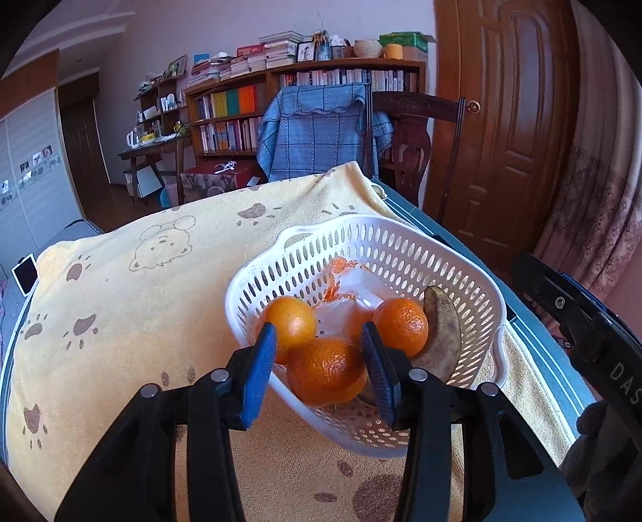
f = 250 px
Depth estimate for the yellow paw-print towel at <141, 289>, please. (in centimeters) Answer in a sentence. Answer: Looking through the camera, the yellow paw-print towel at <141, 289> is about 23.9 centimetres away.
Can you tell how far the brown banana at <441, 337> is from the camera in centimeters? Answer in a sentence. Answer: Seen from the camera, the brown banana at <441, 337> lies at a depth of 14.5 centimetres.
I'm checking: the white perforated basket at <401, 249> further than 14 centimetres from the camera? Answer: yes
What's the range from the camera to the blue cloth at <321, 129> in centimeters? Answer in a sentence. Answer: The z-distance from the camera to the blue cloth at <321, 129> is 98.8 centimetres.
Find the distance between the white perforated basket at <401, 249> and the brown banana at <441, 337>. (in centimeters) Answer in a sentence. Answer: The white perforated basket at <401, 249> and the brown banana at <441, 337> sit about 9.5 centimetres from each other.
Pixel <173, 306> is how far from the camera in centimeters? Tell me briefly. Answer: Pixel <173, 306> appears at a camera distance of 22.4 centimetres.
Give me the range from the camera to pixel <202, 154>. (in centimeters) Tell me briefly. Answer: The distance between the lens and pixel <202, 154> is 163.5 centimetres.
